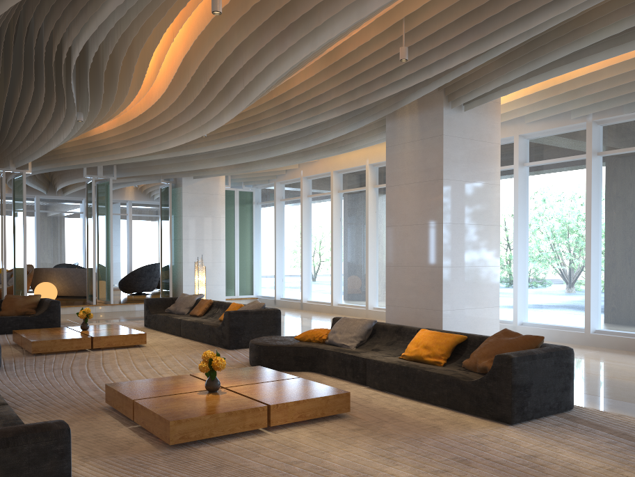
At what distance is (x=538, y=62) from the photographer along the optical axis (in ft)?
22.7

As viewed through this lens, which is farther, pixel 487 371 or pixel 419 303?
pixel 419 303

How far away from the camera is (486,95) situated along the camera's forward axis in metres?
8.45

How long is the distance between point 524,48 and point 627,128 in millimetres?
3312

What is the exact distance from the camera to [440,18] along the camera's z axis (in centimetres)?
646

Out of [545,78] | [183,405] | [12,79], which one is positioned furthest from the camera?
[12,79]

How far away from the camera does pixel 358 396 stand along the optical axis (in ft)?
19.7

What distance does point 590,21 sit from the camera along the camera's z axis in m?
6.01

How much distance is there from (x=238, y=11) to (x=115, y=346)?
526cm

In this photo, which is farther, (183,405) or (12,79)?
(12,79)

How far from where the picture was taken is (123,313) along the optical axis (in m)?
15.4

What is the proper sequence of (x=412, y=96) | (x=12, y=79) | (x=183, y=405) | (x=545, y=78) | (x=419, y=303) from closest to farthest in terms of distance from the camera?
(x=183, y=405) < (x=545, y=78) < (x=412, y=96) < (x=419, y=303) < (x=12, y=79)

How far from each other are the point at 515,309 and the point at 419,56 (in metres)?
5.22

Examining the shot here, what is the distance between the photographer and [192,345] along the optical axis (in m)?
9.67

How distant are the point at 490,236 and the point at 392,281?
1648 mm

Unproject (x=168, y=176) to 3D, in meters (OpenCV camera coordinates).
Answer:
(-3.98, -1.65, 16.77)

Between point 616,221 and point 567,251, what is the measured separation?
956mm

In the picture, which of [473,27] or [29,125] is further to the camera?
[29,125]

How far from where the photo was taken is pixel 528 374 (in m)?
4.99

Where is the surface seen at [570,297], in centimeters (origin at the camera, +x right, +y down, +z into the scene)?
(416, 97, 997)

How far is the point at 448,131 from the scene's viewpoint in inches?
349

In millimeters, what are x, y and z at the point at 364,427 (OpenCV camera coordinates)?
(381, 1523, 4903)

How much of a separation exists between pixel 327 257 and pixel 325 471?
11871mm
